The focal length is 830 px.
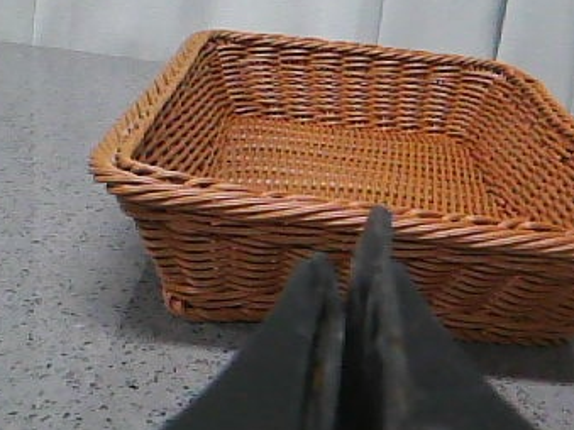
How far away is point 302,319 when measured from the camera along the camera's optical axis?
0.328 ft

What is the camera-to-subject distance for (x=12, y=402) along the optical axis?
0.291 m

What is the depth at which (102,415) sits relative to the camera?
0.289m

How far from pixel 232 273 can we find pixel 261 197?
1.59 inches

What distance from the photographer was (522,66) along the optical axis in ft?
2.525

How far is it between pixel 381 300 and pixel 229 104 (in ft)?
1.652

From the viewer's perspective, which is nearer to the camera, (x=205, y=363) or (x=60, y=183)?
(x=205, y=363)

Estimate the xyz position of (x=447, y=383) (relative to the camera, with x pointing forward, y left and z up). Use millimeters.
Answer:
(85, -16, -17)

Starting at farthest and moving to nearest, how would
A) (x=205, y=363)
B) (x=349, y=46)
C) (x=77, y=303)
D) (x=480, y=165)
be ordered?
(x=349, y=46)
(x=480, y=165)
(x=77, y=303)
(x=205, y=363)

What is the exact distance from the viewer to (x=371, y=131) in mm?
608

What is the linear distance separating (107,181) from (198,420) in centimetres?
23.4

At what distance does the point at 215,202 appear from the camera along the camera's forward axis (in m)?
0.296

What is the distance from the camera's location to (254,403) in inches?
3.17

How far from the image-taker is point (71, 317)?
343 mm

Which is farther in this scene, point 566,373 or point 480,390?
point 566,373

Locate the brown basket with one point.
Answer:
(390, 203)

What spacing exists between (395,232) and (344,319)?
184 mm

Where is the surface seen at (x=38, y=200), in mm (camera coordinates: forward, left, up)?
(450, 129, 8)
